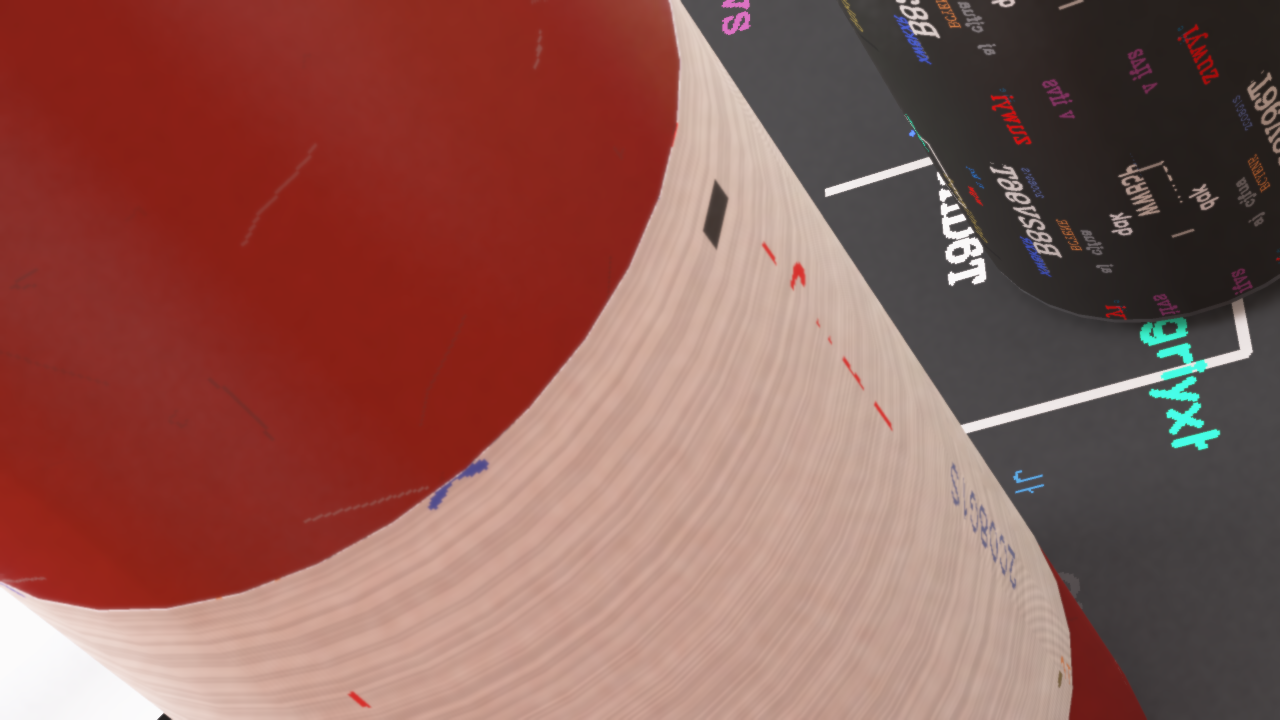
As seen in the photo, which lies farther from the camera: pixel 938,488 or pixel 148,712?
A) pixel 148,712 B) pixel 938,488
A
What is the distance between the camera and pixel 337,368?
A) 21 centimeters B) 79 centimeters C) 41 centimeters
A
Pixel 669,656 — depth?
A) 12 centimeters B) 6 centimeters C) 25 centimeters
C
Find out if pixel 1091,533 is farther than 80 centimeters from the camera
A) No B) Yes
A
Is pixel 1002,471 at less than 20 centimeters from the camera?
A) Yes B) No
B
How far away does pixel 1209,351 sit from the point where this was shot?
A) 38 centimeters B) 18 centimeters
A
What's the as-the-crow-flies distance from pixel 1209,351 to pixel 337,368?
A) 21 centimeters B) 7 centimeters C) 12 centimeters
A
